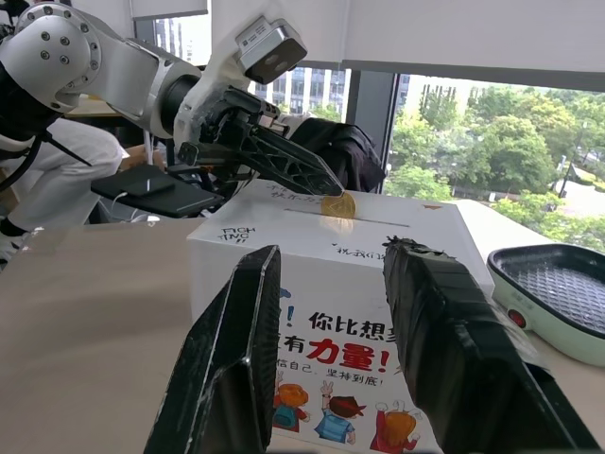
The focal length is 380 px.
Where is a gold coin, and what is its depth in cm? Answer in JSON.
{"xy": [338, 207], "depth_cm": 25.7}
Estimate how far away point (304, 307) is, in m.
0.206
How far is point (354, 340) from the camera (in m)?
0.205
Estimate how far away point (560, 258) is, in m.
0.468
